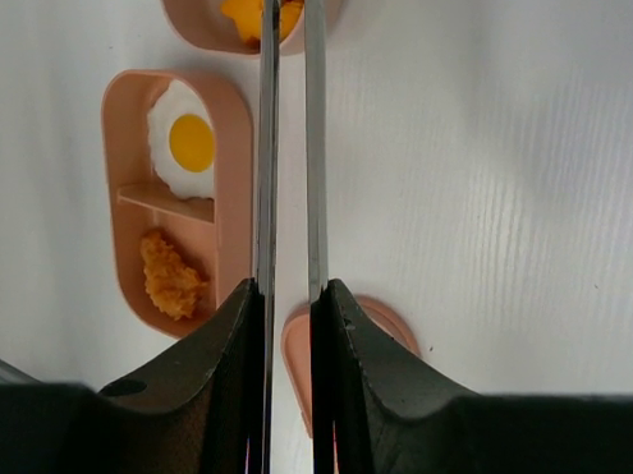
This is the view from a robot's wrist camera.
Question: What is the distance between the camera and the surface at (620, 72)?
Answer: About 221 mm from the camera.

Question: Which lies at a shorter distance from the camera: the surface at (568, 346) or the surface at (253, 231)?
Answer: Should be the surface at (568, 346).

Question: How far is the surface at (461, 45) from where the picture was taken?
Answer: 249 mm.

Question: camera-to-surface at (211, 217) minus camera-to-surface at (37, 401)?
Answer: It's 304 mm deeper.

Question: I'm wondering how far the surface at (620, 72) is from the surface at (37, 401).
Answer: approx 257 mm

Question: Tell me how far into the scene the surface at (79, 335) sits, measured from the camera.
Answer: About 512 mm.

